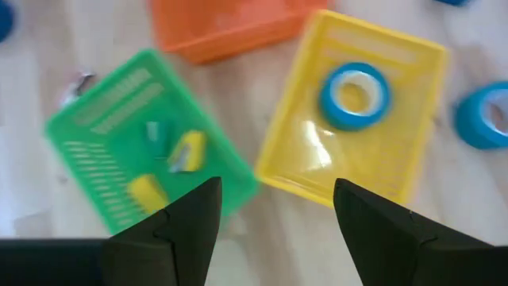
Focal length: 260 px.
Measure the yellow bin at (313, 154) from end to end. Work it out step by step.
Real span ≈ 15.0 cm
Edge pixels: (326, 204), (382, 28)
Apparent span = √((382 − 326)² + (204 − 28)²) = 185 px
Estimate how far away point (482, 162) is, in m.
0.244
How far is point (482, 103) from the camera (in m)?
0.229
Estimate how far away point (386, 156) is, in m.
0.233
